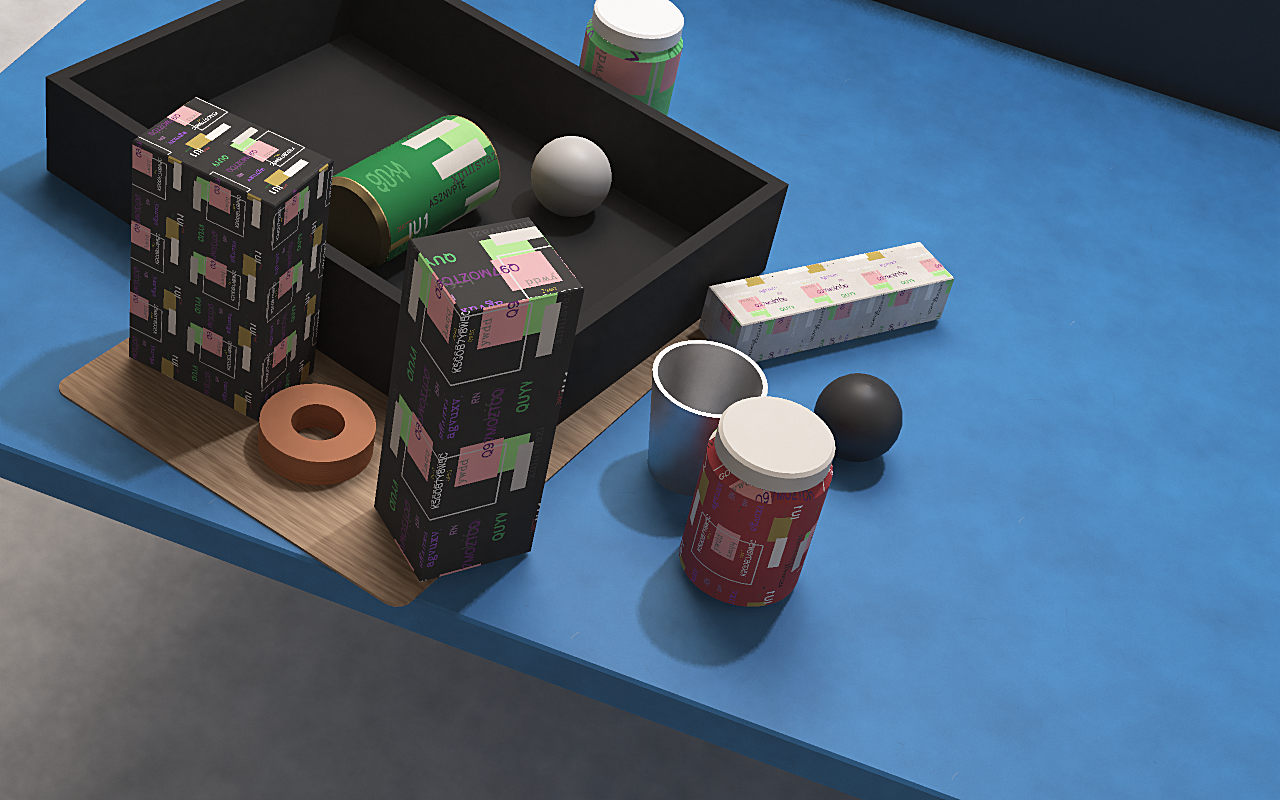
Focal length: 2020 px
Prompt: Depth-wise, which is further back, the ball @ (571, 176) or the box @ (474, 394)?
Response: The ball.

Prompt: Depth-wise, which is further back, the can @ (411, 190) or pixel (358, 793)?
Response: Pixel (358, 793).

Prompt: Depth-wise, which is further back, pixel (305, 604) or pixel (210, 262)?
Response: Pixel (305, 604).

